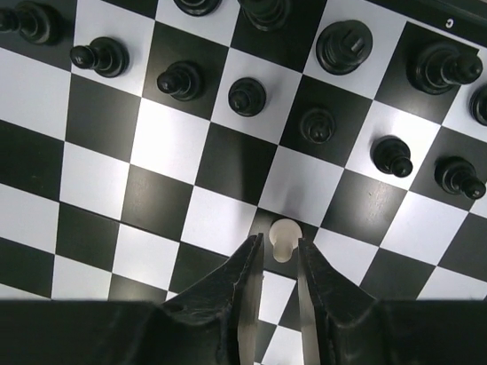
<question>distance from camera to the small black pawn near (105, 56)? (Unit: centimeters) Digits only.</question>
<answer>13.5</answer>
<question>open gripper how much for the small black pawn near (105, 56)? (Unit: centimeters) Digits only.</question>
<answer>2.1</answer>
